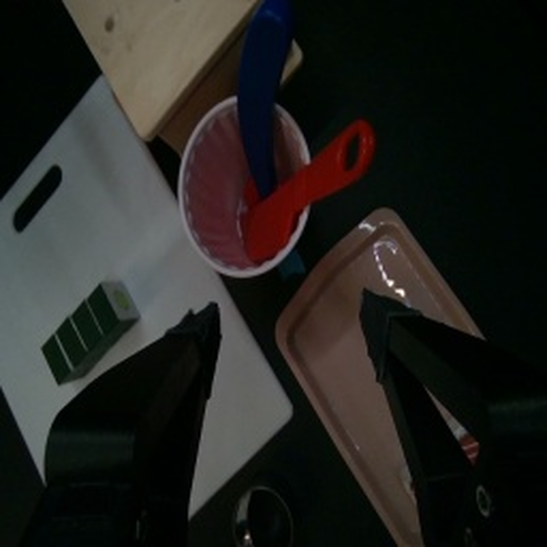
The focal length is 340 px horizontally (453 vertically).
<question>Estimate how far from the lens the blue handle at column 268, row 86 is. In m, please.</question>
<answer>0.214 m</answer>
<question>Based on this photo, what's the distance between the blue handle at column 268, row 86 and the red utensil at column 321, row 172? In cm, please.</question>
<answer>5.4 cm</answer>
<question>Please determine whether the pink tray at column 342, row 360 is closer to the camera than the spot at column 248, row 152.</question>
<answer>no</answer>
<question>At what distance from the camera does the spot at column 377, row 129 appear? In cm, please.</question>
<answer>34.0 cm</answer>
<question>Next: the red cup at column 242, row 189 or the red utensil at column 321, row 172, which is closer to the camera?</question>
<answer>the red utensil</answer>
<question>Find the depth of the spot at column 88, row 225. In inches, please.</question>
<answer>15.0 in</answer>
